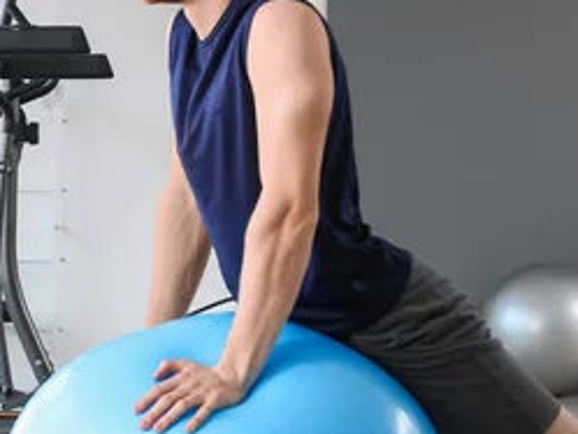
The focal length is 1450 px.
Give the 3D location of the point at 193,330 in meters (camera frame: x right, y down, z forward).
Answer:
(-0.13, 0.16, 1.99)

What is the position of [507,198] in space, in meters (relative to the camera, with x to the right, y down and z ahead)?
(0.93, -0.08, 6.24)

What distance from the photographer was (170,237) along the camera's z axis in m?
2.29

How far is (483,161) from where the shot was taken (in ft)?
20.5

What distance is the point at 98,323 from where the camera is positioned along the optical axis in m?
6.11

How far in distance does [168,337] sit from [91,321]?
13.8 ft

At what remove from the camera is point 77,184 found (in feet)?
20.0

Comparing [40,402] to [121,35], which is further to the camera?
[121,35]

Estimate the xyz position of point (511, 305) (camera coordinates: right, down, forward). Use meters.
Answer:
(0.86, 0.34, 5.62)

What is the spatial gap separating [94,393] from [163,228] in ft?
1.48

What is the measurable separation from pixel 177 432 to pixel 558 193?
462cm

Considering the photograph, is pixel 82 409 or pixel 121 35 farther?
pixel 121 35

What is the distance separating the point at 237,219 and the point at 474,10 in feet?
14.4

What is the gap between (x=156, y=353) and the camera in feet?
6.36

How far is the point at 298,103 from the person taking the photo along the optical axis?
6.20 feet

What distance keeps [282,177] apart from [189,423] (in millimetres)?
338

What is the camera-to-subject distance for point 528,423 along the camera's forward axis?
80.5 inches

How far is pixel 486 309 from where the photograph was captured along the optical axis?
5.85 metres

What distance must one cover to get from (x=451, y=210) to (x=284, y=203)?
441 centimetres

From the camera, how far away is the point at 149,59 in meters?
6.17

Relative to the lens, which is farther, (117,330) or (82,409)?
(117,330)
